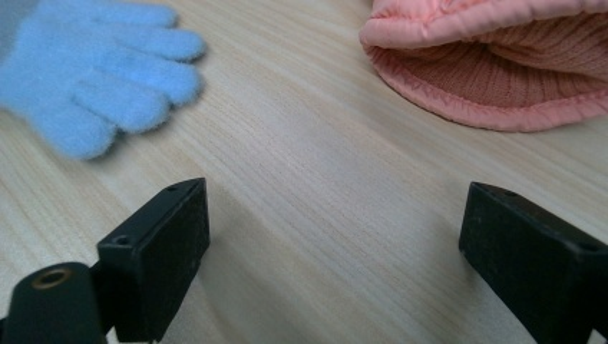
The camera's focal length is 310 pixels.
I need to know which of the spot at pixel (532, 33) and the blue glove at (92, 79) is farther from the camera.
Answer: blue glove at (92, 79)
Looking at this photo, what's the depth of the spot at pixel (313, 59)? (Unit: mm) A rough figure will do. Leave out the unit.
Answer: 140
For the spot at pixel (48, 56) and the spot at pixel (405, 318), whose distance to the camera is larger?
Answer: spot at pixel (48, 56)
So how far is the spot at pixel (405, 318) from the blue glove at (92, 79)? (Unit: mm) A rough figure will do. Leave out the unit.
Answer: 152
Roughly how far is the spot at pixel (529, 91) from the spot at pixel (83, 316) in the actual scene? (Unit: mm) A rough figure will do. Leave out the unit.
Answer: 141
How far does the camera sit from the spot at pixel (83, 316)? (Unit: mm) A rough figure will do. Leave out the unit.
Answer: 45
